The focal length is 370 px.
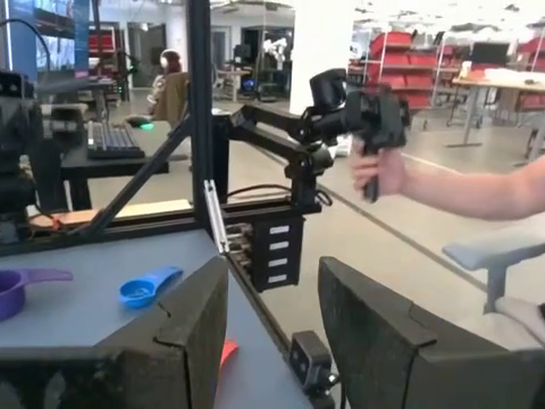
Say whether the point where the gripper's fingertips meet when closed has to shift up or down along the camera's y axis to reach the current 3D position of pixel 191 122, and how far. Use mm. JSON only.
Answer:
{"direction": "up", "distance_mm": 178}

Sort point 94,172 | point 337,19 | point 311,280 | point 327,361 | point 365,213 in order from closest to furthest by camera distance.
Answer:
point 327,361
point 94,172
point 311,280
point 365,213
point 337,19

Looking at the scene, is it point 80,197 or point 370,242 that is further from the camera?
point 370,242

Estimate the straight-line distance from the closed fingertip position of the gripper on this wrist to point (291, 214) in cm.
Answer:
76.8

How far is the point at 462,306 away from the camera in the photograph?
7.046ft

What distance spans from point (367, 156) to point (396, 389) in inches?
23.64

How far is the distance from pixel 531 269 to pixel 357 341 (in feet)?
9.443

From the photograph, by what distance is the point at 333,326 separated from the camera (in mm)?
94

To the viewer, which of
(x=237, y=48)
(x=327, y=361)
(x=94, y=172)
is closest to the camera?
(x=327, y=361)

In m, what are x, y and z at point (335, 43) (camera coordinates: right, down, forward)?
(0.710, -1.840, 4.297)

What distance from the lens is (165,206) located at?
2.914 ft

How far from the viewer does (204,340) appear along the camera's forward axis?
0.230ft

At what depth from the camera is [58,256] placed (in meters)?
0.647

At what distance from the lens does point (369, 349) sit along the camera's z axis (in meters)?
0.075

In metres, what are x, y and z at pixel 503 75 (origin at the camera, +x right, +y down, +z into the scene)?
(2.872, -1.611, 4.846)

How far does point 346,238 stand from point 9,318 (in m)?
2.568

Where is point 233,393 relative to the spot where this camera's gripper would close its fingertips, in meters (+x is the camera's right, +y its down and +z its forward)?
(-0.045, 0.192, 0.297)

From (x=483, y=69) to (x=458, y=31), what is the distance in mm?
612

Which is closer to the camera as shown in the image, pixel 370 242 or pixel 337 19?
pixel 370 242

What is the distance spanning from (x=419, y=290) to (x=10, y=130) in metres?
2.266

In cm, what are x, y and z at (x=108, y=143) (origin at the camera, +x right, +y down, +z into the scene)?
(-49.8, -18.4, 107.4)

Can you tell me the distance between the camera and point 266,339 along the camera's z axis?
491 millimetres

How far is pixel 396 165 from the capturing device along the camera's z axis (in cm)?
65.6

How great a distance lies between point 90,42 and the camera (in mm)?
1425

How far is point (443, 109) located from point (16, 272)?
230.72 inches

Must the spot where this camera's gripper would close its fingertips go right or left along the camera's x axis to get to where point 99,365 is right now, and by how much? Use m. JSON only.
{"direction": "left", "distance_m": 0.017}

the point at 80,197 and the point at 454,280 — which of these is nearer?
the point at 80,197
